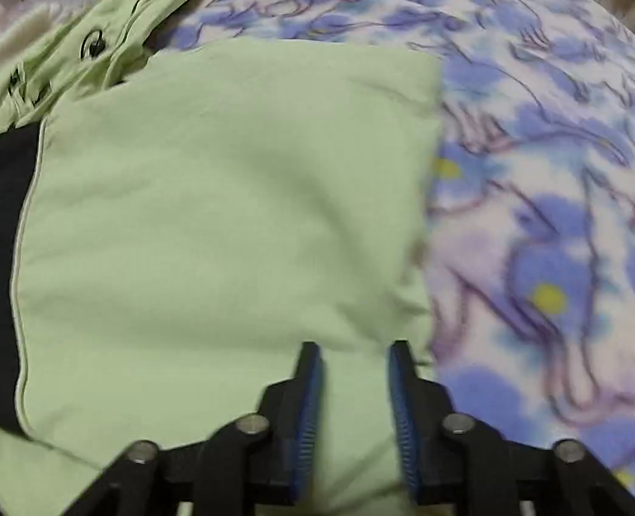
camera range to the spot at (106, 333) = 0.127 m
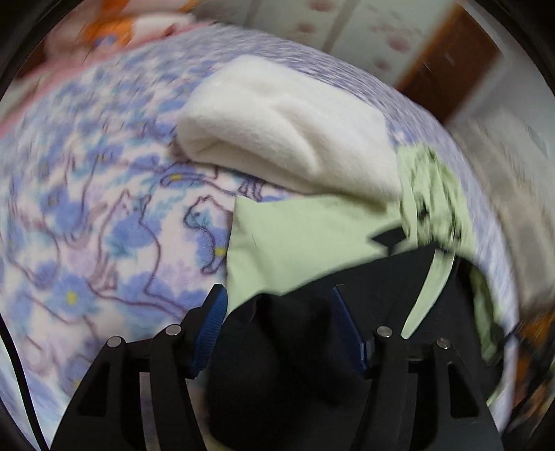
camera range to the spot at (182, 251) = 0.161 m
